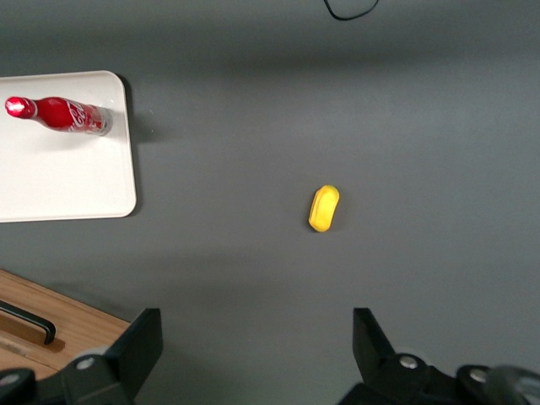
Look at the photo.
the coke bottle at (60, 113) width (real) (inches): 2.0
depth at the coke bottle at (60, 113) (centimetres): 47.0
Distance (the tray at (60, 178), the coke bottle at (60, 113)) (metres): 0.195
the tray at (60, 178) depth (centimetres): 61.7
